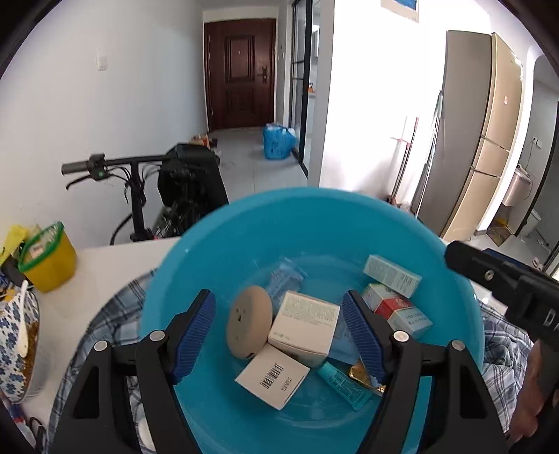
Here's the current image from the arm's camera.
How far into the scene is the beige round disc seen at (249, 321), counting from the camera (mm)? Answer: About 187 millimeters.
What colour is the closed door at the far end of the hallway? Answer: The door is dark brown.
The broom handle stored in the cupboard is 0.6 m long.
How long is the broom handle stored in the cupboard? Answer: The broom handle is 0.6 m long.
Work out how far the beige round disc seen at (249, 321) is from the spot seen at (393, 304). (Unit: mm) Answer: About 163 millimeters.
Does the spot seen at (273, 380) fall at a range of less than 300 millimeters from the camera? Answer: Yes.
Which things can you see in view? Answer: A teal basin holding small boxes and packs, a patterned cloth, a black stand, a door
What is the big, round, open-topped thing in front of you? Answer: A large basin
